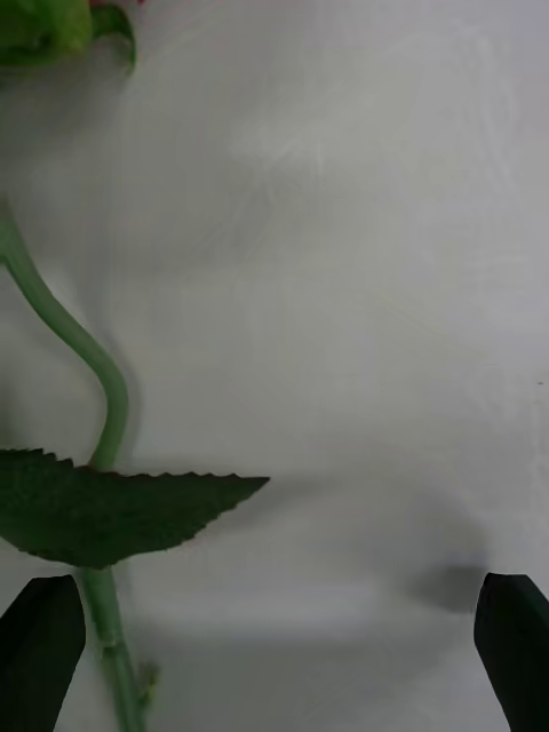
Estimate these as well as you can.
(1) How far into the scene is the surface at (321, 103), counting from the camera in cm?
Solution: 8.6 cm
(2) How far into the scene is the surface at (509, 331), counting from the camera in cm?
Solution: 9.3 cm
(3) How far into the scene is the surface at (201, 424), counting from the camera in cm?
Solution: 10.0 cm
(4) How far into the scene is the surface at (55, 44), counting from the camera in cm?
Solution: 8.0 cm
